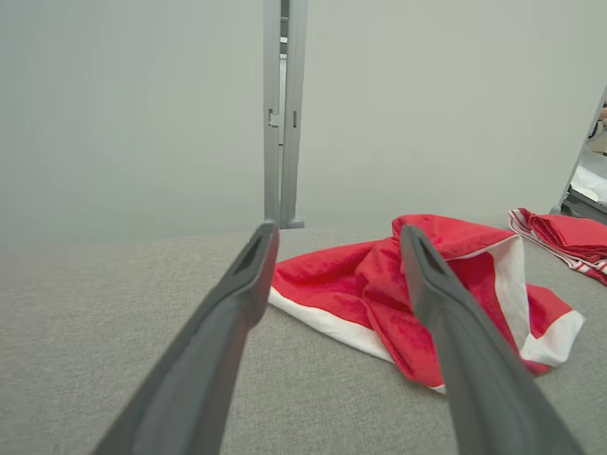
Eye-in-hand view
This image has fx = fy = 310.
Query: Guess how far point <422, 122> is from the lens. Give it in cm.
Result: roughly 74.6 centimeters
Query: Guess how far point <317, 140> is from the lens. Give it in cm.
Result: roughly 71.0 centimeters
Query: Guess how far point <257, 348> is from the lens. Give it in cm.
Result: roughly 26.1 centimeters
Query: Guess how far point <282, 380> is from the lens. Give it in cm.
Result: roughly 23.7 centimeters
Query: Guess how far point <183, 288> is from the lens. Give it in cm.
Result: roughly 32.5 centimeters
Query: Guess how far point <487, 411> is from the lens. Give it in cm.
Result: roughly 5.4 centimeters
